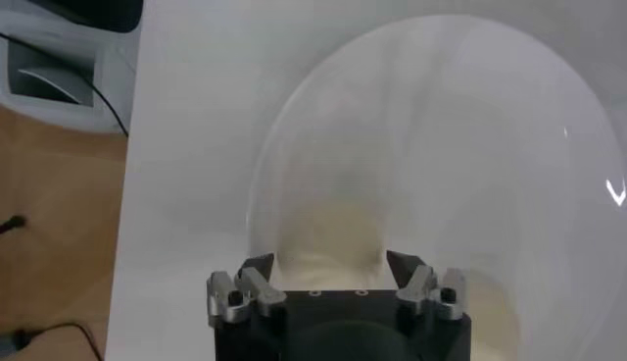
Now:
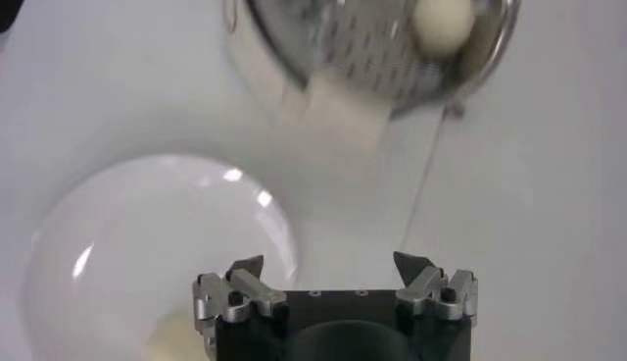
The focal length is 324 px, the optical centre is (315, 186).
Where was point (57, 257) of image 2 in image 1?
[281, 213]
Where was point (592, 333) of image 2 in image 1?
out of view
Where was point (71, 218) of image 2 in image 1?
[287, 152]
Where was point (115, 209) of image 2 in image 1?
[338, 131]
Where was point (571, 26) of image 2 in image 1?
out of view
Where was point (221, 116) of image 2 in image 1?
out of view
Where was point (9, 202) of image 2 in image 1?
[207, 145]
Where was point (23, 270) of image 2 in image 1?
[247, 236]
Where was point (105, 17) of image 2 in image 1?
out of view
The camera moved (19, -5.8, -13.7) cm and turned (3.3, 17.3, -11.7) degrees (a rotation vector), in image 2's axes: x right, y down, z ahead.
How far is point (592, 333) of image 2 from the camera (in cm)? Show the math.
Same point in image 1: out of view, so can't triangulate
Depth ≈ 81.8 cm
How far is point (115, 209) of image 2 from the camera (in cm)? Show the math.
Same point in image 1: (338, 131)
Lens distortion: small
With the camera's turn undone = (338, 131) rotated by (-3.3, -17.3, 11.7) degrees = (249, 145)
Shift in x = 249 - 115 = 134 px
Pixels from centre = 249 - 315 = -66 px
Depth = (focal length * move right - pixels from centre * move ahead) / shift = (324 * 19 - (-66) * (-13.7)) / 134 = (6156 - 904.2) / 134 = 5251.8 / 134 = 39.2 cm
